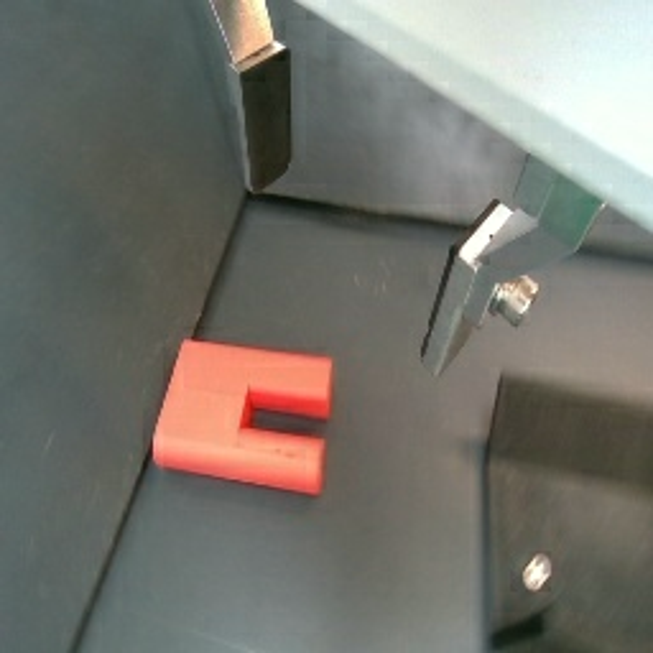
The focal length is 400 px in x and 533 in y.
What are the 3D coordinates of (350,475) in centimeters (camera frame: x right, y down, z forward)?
(1.9, 6.7, 24.4)

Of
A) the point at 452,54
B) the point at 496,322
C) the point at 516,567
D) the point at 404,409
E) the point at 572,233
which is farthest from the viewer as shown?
the point at 496,322

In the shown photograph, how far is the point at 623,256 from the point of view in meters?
0.31

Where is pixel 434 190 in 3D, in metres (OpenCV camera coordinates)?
(0.094, -0.084, 0.321)

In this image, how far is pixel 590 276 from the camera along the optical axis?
0.30m

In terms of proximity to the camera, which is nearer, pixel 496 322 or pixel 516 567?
pixel 516 567

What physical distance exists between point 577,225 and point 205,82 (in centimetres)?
32.2

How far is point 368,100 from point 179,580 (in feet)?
0.95

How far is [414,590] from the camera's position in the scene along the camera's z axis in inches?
8.46

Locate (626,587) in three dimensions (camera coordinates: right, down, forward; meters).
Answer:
(0.159, 0.100, 0.204)

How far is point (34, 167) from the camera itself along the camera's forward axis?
230mm

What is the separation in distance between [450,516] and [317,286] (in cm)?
15.4

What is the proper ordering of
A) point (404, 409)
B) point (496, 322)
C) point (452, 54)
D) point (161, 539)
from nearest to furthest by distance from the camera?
point (452, 54)
point (161, 539)
point (404, 409)
point (496, 322)

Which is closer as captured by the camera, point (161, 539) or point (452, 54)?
point (452, 54)

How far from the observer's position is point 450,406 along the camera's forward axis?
0.858ft

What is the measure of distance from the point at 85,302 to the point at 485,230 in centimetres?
22.5

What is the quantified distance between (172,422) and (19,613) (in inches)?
3.78

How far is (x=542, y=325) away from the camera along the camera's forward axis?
0.29 m

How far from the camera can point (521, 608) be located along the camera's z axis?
0.663 feet

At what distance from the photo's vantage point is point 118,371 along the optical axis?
9.62 inches

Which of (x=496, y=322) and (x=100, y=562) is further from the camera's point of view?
(x=496, y=322)

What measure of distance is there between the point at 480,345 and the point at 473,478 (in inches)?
2.93

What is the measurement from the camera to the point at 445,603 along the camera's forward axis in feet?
0.69
